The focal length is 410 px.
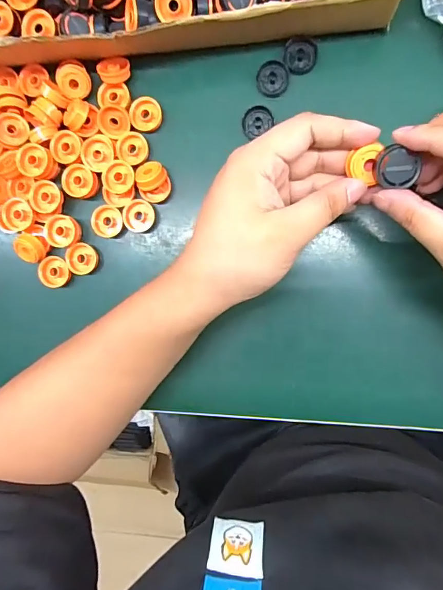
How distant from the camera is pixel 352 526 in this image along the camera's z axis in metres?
0.29

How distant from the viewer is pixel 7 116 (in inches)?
12.93

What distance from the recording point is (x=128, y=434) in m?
0.99

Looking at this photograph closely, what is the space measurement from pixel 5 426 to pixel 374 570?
26.3 centimetres

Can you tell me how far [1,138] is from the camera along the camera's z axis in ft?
1.09

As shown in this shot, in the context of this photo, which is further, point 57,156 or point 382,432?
point 382,432

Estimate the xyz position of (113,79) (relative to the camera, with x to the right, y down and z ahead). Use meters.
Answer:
(-0.085, -0.170, 0.323)

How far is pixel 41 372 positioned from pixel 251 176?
193 millimetres

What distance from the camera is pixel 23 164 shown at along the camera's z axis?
12.80 inches

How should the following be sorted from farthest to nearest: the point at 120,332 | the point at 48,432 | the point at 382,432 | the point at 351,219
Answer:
the point at 382,432 → the point at 351,219 → the point at 48,432 → the point at 120,332

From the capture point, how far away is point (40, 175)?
1.082 feet

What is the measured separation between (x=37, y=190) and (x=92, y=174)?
0.155 ft

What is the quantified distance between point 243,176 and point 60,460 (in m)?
0.24

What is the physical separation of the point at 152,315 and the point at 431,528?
0.774 ft

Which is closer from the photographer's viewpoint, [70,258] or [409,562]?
[409,562]

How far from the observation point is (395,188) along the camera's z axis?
0.774ft

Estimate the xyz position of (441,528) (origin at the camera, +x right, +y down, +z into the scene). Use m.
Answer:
(0.149, 0.158, 0.277)

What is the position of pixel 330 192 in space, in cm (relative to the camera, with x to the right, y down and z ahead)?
(6.3, -6.0, 23.6)

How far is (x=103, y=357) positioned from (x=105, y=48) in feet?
0.72

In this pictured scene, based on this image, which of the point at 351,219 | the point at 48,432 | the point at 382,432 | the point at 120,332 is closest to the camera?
the point at 120,332

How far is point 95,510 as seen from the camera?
3.389ft

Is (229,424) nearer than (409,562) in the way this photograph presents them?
No

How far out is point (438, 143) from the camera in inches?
8.25
